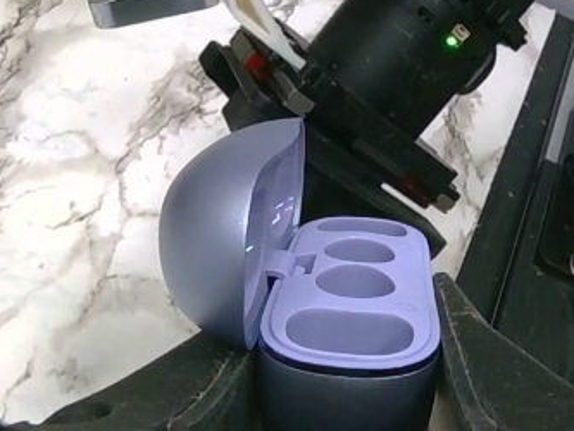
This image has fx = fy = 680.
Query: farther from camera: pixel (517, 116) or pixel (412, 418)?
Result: Pixel (517, 116), it's more distant.
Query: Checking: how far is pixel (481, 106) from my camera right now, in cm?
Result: I'd say 50.8 cm.
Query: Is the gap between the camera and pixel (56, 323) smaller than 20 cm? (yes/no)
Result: no
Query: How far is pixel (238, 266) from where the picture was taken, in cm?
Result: It's about 9.0 cm away.
